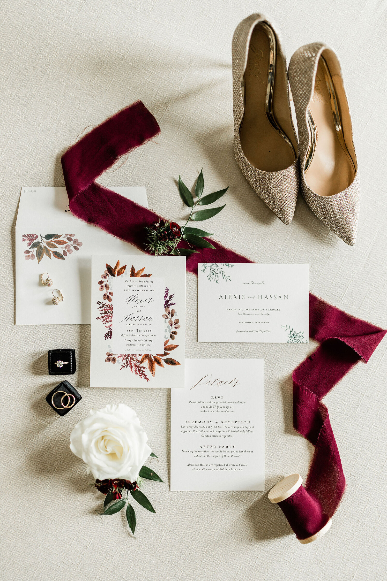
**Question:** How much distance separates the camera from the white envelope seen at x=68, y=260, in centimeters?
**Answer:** Somewhere near 40.8 cm.

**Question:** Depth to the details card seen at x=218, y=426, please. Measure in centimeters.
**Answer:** It's 40.5 cm away.

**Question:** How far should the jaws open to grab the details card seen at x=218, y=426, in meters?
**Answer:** Looks like 0.091 m.

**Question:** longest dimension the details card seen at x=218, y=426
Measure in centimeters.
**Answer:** 12.7 cm, roughly.

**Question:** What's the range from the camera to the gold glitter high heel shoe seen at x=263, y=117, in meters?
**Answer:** I'd say 0.412 m.

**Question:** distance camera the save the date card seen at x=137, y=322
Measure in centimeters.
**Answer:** Close to 40.5 cm.

